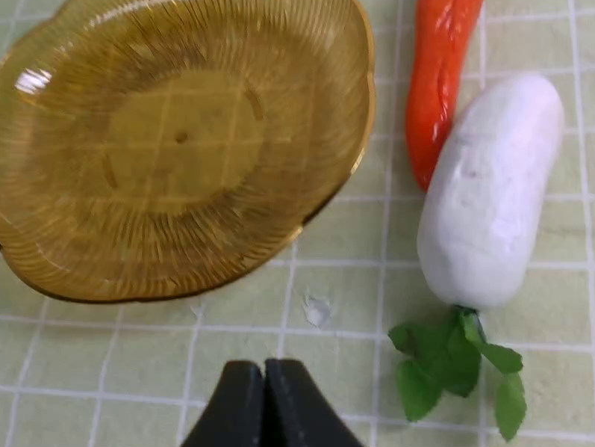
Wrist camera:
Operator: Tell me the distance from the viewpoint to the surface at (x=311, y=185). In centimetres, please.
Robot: 37
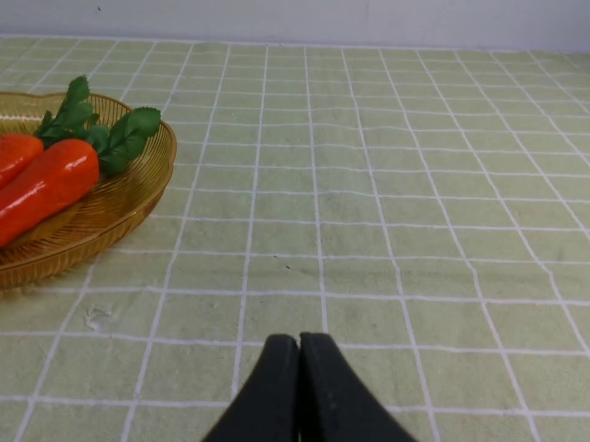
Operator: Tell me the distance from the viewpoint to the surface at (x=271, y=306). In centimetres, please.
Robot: 33
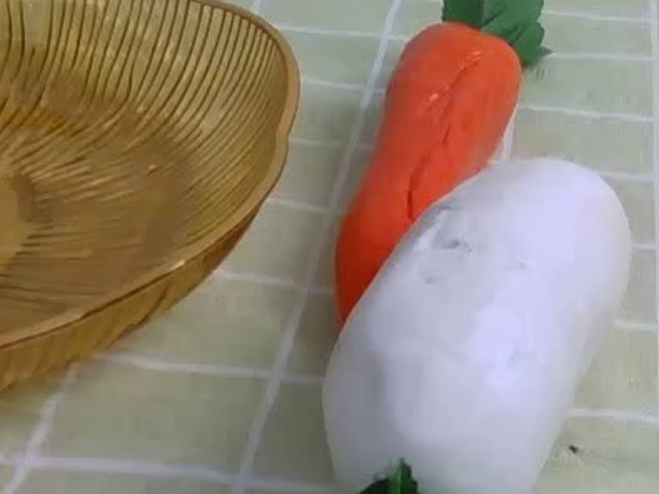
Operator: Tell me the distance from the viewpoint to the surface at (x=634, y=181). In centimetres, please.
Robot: 47
